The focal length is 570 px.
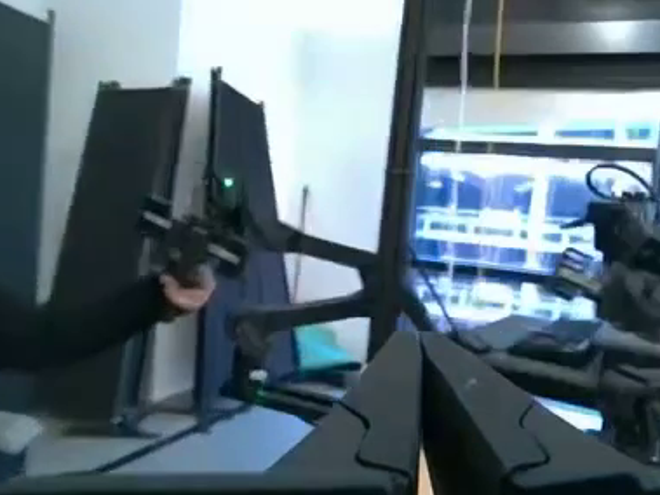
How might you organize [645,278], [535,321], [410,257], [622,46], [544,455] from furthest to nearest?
[622,46], [535,321], [410,257], [645,278], [544,455]

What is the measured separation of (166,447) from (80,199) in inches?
54.47

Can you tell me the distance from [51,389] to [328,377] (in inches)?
68.60

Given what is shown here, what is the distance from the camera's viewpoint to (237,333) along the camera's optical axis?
937mm

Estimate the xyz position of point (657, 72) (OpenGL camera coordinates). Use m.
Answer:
(1.815, 0.970, -2.999)

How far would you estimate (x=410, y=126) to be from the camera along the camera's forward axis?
32.26 inches

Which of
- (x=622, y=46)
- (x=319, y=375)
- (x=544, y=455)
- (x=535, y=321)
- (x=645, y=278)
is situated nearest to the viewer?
(x=544, y=455)

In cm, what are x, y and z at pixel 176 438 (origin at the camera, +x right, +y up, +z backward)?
(-80.8, -101.6, -305.2)

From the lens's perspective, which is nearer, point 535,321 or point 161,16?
point 535,321

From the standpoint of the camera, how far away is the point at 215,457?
9.253ft

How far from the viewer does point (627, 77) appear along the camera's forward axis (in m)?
3.061

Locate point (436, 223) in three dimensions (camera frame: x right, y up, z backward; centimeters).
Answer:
(72.4, 15.8, -378.5)

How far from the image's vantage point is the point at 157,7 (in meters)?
2.973

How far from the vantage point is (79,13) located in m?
3.017

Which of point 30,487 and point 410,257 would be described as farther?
point 410,257

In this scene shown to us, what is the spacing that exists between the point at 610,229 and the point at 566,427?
66.4 cm

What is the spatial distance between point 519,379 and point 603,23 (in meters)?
2.560

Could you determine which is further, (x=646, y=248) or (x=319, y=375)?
(x=319, y=375)

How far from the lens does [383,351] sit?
0.093 meters

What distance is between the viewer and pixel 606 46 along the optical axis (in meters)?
2.920

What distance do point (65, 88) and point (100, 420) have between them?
1.786 m

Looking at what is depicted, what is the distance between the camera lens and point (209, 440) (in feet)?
10.075

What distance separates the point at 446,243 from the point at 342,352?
45.50 inches
